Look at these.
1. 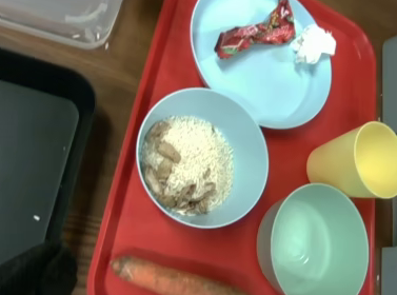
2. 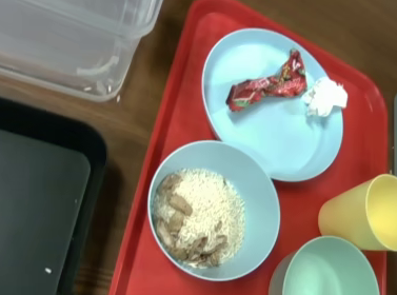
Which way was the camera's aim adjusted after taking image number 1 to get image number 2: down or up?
up
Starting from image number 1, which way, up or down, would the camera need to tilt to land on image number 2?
up
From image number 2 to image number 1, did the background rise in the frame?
yes
